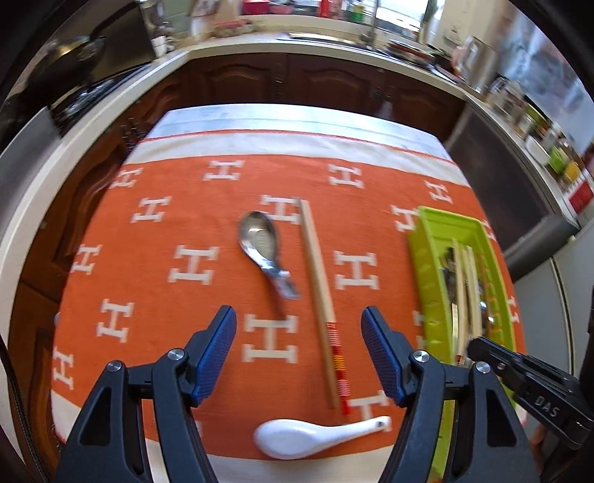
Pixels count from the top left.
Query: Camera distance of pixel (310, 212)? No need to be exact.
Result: About 27 cm.
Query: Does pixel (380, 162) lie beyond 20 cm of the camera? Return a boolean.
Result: True
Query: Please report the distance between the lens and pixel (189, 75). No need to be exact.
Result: About 57 cm.
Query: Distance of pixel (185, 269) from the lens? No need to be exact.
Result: About 22 cm.
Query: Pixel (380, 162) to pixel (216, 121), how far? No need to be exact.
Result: About 32 cm.
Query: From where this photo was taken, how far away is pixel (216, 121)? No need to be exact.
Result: About 38 cm.
